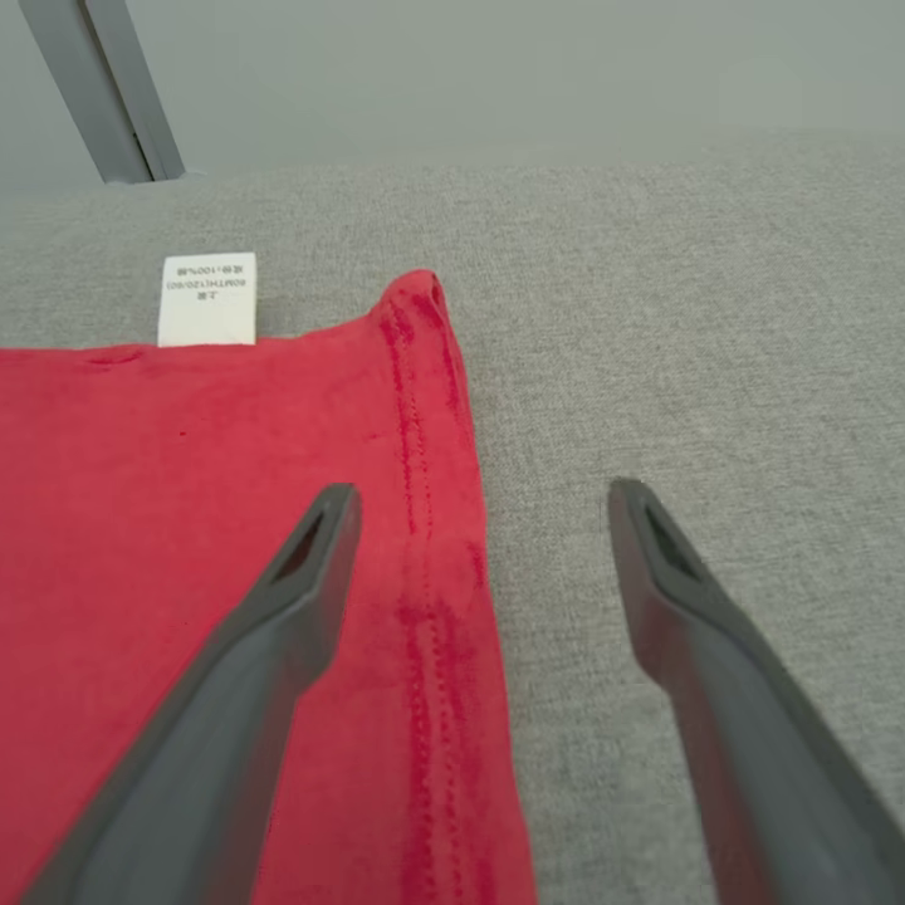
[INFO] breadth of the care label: 27 millimeters
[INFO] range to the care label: 177 millimeters
